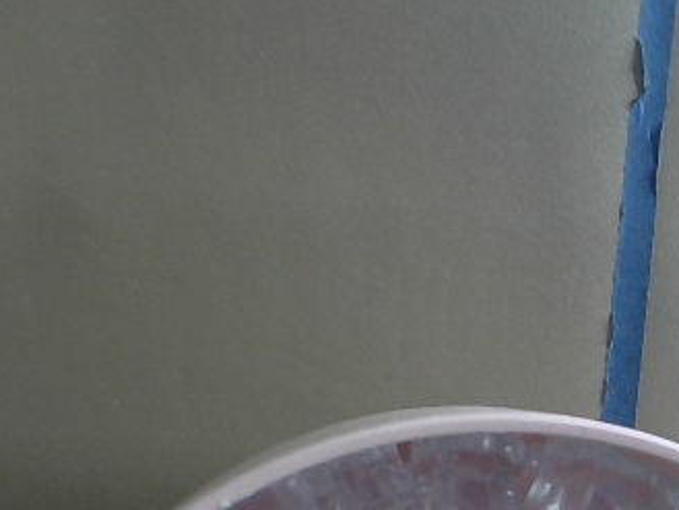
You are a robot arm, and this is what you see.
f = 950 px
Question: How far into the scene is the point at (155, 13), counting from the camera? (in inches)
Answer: 10.2 in

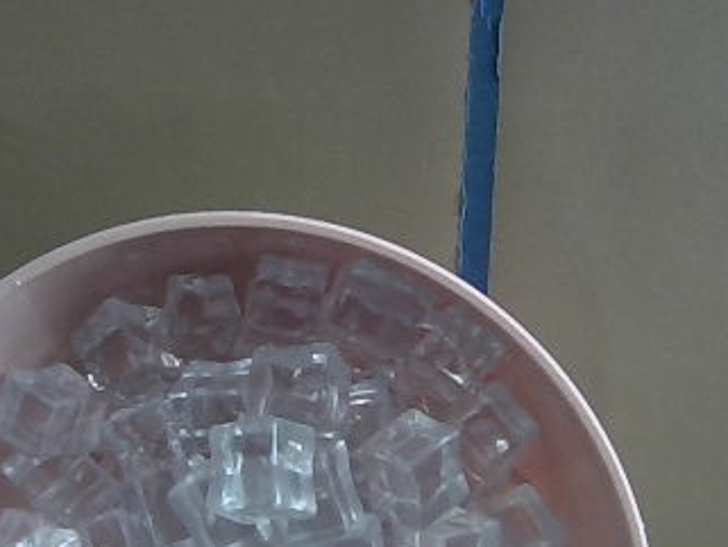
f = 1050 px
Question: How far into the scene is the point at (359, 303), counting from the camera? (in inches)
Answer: 11.1 in

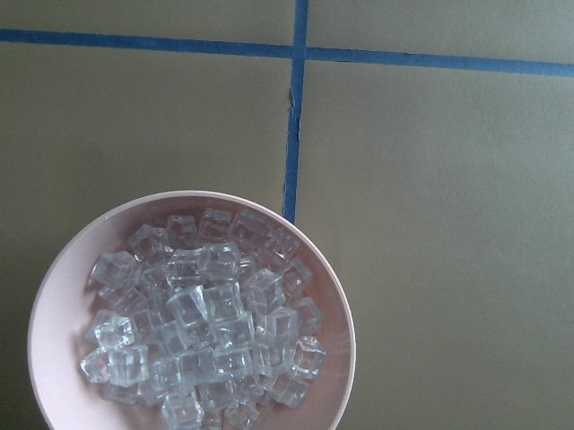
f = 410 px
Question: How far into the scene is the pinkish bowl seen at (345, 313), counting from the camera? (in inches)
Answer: 10.1 in

